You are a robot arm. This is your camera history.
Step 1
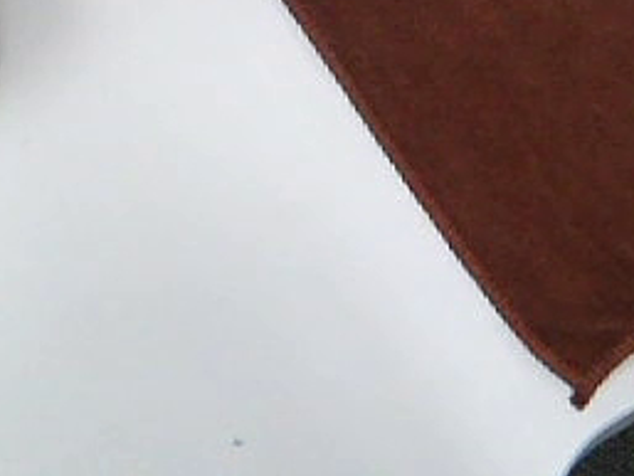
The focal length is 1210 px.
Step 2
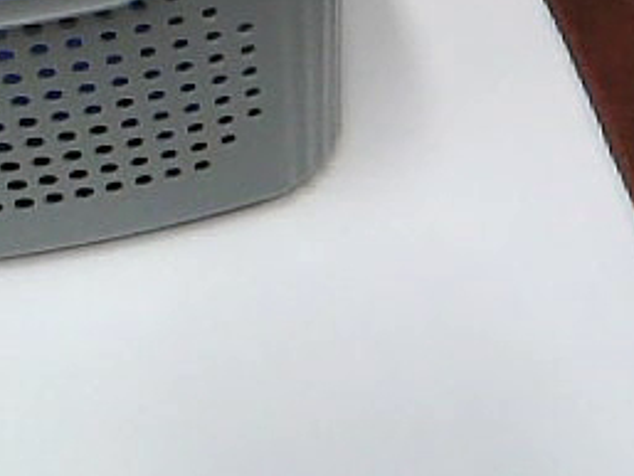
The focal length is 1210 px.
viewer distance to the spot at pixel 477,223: 45.0 cm
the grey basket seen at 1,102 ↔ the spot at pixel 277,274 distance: 12.1 cm
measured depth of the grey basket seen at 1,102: 37.0 cm
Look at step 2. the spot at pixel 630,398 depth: 40.6 cm
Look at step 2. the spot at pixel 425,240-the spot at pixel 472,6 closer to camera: the spot at pixel 425,240
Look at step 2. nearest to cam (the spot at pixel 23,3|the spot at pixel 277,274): the spot at pixel 23,3
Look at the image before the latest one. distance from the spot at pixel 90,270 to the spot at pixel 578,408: 15.8 cm
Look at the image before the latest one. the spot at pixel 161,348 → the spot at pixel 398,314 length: 7.5 cm
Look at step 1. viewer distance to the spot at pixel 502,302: 38.5 cm
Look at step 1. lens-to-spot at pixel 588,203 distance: 40.1 cm
